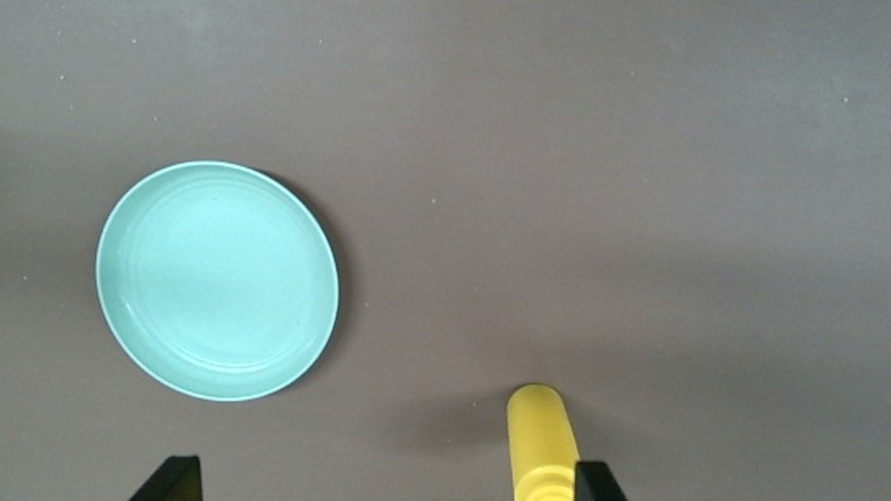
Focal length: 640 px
L/R of the mint green plate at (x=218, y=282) w.r.t. gripper	left
fingertips to the yellow squeeze bottle	27.0cm
fingertip approach distance the mint green plate	36.2cm
